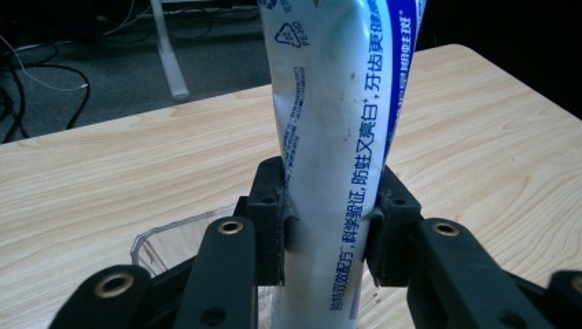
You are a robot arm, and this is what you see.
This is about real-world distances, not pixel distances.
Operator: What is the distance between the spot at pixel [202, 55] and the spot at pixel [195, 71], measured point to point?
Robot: roughly 0.15 meters
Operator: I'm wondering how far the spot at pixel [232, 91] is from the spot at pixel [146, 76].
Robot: roughly 0.41 meters
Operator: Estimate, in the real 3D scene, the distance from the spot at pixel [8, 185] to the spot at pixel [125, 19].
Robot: roughly 1.67 meters
